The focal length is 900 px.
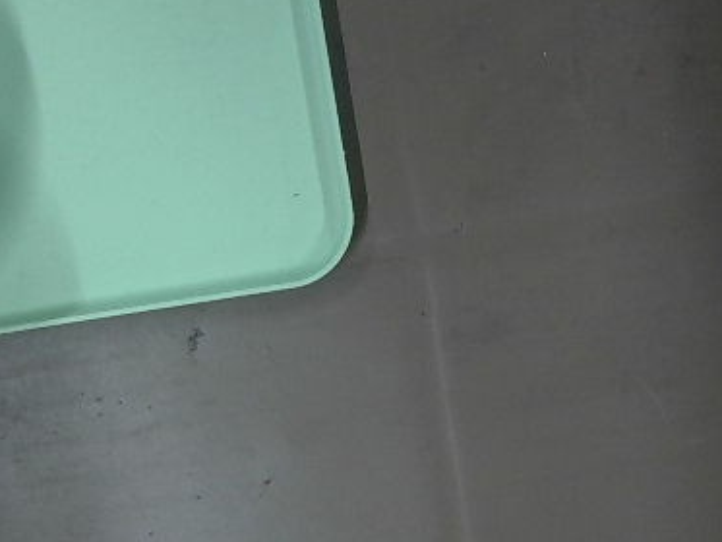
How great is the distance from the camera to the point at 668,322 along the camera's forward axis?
1.468ft

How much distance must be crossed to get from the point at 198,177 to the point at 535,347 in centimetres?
18.8

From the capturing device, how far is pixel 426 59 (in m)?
0.444

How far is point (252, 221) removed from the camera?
45.0cm

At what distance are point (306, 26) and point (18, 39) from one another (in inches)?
5.46

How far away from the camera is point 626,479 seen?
453mm

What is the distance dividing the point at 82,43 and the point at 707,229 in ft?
1.047

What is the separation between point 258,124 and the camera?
1.470ft

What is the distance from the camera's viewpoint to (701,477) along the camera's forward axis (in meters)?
0.452

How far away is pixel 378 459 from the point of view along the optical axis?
45.6cm

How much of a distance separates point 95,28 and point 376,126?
0.142 meters

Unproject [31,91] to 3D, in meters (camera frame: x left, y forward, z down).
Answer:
(0.159, 0.449, -0.086)

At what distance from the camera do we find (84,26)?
44.7cm

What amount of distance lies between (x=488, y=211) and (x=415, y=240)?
3.9cm

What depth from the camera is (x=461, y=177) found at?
44.7cm

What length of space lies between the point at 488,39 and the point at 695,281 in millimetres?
158

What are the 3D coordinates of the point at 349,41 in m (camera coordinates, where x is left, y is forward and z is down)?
(0.005, 0.445, -0.111)

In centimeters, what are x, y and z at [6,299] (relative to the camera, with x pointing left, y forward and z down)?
(17.6, 45.6, 1.4)
